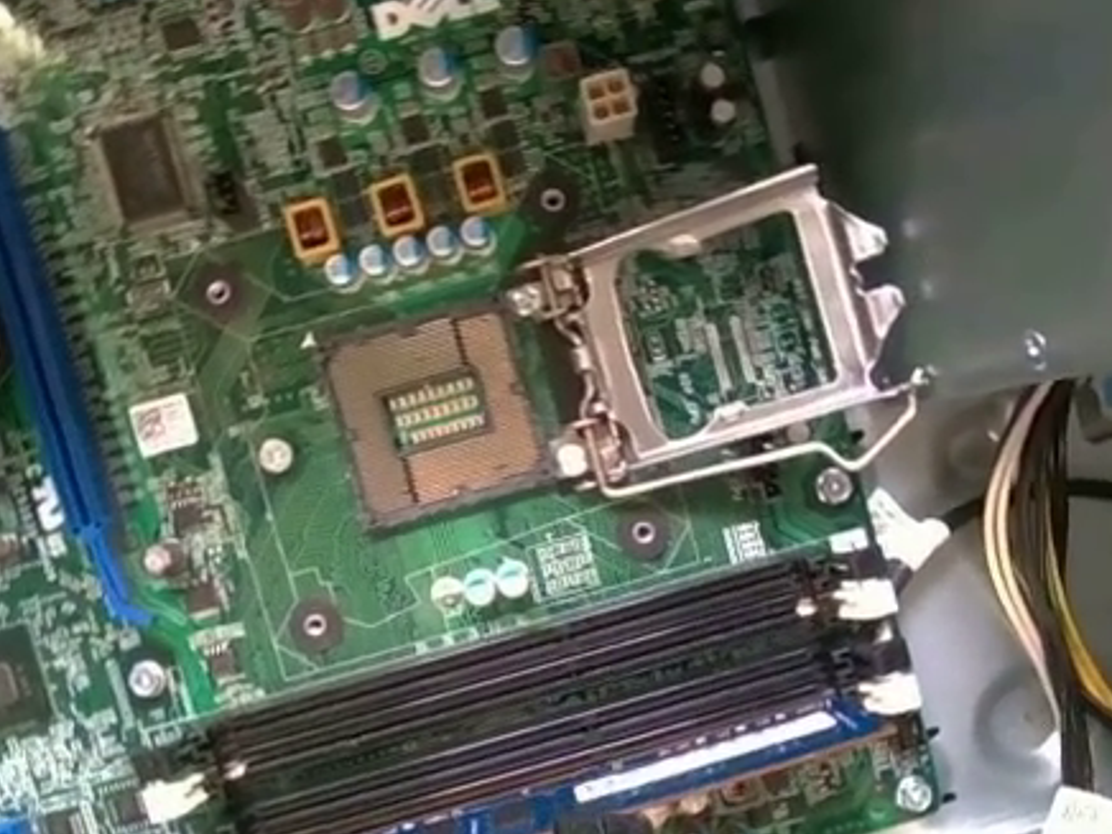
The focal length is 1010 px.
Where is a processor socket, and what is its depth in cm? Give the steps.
Location: (442, 417)
Opposite edges: (412, 325), (460, 505)
Apparent size = sqrt((460 - 412)^2 + (505 - 325)^2) = 186 px
Real size: about 4.0 cm
Depth = focal length * real size / apparent size = 1010 * 4.0 / 186 = 21.7 cm
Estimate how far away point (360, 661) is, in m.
0.223
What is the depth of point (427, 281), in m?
0.218
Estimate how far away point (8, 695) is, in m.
0.221
